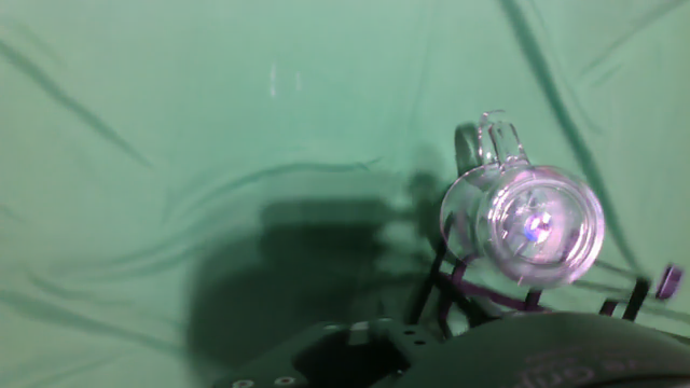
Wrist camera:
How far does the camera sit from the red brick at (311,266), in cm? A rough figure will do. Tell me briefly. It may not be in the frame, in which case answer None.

None

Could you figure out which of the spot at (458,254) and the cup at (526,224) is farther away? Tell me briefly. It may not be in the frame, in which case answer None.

I'd go with the spot at (458,254).

